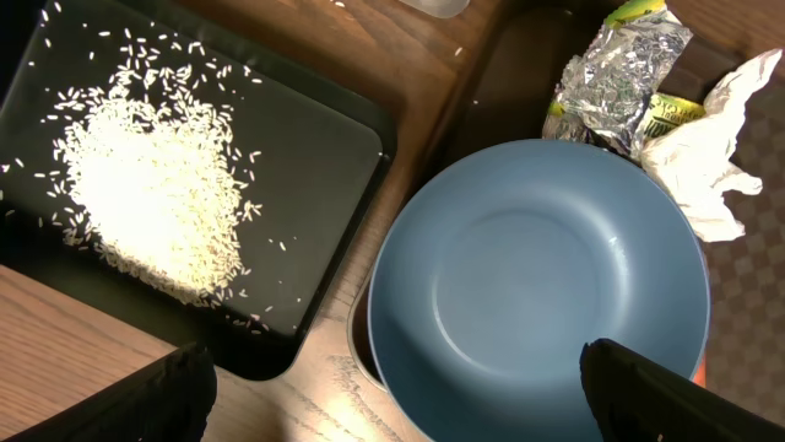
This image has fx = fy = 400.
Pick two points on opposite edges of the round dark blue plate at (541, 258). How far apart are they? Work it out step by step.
True size: about 19.8 cm
Opposite edges: (371, 290), (708, 290)
Size in the image = 708 - 371 = 337 px
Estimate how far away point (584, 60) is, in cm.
23.8
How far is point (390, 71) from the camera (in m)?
0.271
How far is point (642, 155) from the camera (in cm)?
25.2
